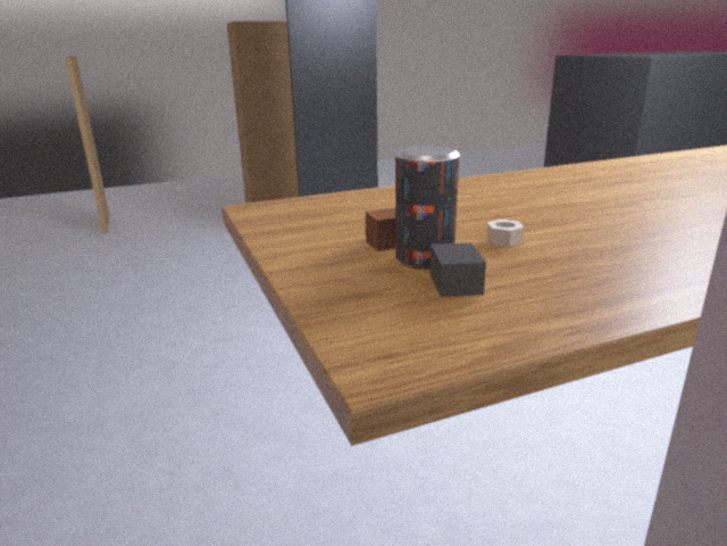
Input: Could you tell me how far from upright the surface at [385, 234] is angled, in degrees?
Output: 0°
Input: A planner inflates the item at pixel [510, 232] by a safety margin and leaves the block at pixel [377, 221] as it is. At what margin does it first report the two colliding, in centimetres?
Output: 10.1 cm
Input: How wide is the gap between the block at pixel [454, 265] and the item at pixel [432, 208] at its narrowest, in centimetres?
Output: 0.9 cm
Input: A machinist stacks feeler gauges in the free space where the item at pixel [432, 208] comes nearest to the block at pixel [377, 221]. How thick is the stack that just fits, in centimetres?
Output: 1.3 cm
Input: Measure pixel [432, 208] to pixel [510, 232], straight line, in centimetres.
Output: 13.4 cm
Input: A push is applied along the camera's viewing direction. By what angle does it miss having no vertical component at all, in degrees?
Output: 23°
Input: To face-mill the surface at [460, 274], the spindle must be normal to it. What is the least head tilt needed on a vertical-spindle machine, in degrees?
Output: 90°
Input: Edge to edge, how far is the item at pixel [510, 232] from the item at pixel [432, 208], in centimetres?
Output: 6.5 cm
